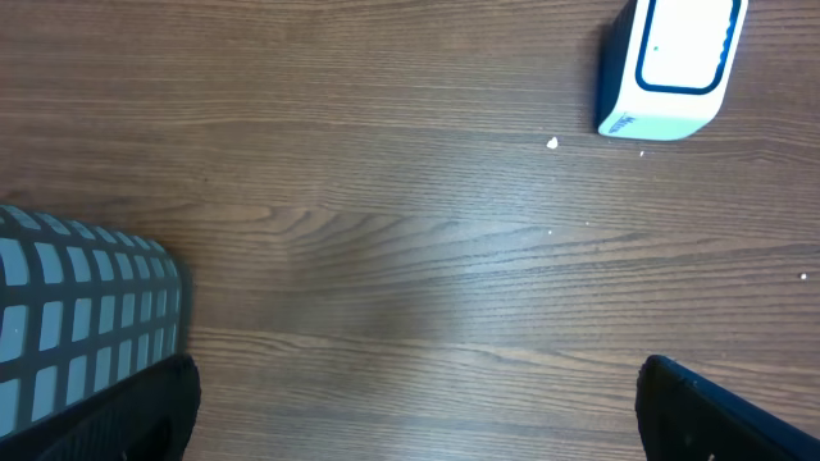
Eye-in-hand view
[request] gripper pushed 300 millimetres where it points... still short of the grey basket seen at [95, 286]? Write 1 for yes and 0 for no.
[reply] 0
[request] hmm, the grey basket... left of my hand or right?
[reply] Left.
